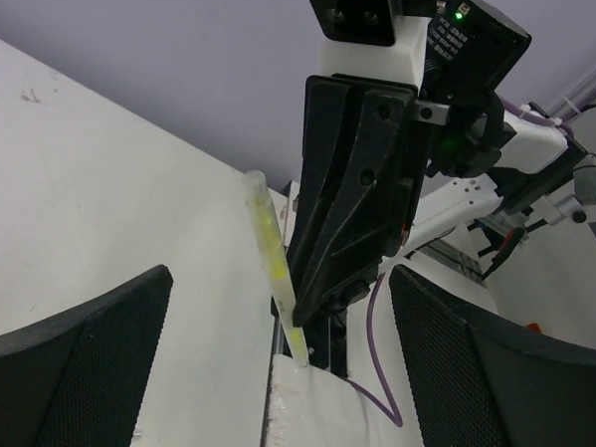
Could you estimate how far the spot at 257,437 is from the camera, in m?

I'd say 0.429 m.

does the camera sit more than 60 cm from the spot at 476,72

No.

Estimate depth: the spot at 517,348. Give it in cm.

Around 7.1 cm.

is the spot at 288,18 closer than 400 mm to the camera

No.

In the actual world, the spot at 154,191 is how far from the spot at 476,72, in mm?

About 475 mm.

